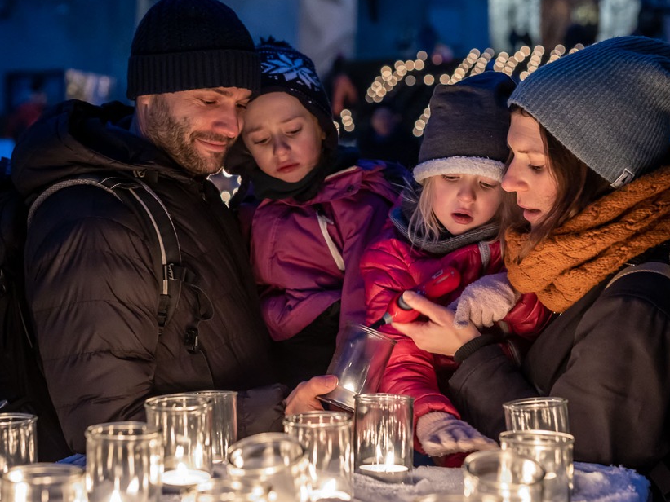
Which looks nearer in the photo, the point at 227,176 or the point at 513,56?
the point at 227,176

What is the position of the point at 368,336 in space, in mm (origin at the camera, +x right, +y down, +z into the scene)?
(85, 219, 2542)

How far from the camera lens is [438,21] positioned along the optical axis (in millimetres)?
30400

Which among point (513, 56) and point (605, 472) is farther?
point (513, 56)

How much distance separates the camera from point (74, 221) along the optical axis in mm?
2756

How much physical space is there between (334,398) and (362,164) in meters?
1.46

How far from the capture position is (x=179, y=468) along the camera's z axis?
2.08 m

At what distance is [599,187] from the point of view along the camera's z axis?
103 inches

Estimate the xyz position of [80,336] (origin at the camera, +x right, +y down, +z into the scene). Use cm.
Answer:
(-68, 23, 268)

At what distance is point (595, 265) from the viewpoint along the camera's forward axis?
8.07ft

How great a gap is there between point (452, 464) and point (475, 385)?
0.22 m

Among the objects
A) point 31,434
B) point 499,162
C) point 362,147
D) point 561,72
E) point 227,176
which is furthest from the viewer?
point 362,147

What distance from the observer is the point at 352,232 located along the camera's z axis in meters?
3.64

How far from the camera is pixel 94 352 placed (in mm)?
2666

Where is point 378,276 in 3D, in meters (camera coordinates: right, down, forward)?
(0.14, 0.09, 3.31)

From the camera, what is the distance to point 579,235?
2.48 m

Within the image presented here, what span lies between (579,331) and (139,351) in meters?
1.18

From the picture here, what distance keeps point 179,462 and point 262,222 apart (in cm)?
173

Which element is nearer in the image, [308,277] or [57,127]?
[57,127]

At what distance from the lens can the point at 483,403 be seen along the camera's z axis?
262 centimetres

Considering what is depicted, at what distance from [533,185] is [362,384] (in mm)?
695

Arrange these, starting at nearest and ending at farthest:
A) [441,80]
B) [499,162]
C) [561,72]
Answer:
[561,72]
[499,162]
[441,80]

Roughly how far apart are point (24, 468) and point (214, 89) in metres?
1.80
